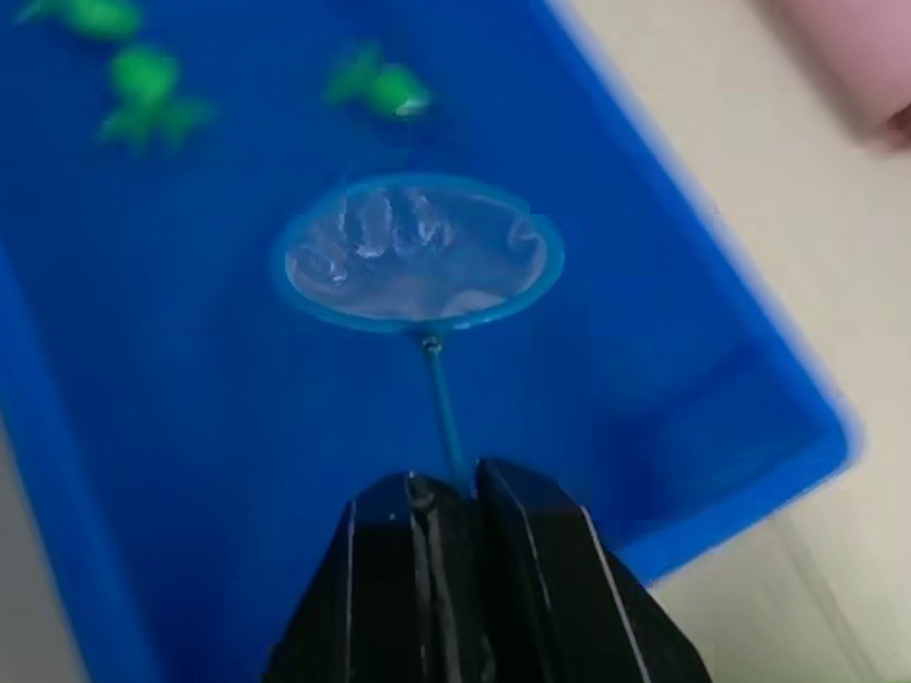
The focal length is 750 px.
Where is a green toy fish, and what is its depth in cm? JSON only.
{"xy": [146, 73], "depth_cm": 22.6}
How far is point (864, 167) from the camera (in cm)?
37.9
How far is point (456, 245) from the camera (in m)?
0.196
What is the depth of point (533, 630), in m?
0.063
